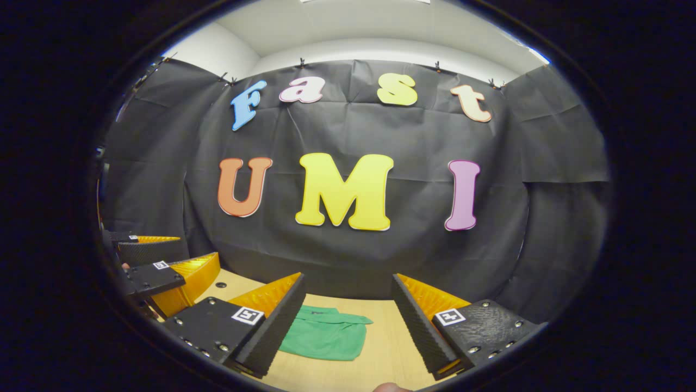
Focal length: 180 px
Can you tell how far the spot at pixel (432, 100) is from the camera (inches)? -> 25.5 in.
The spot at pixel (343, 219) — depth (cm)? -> About 61.8 cm.
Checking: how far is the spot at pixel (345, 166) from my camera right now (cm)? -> That's 63.8 cm.
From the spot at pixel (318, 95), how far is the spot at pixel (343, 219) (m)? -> ~0.663 m
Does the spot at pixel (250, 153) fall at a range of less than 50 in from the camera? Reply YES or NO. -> YES.
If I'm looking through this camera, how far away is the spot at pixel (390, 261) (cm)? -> Estimated at 59.1 cm.
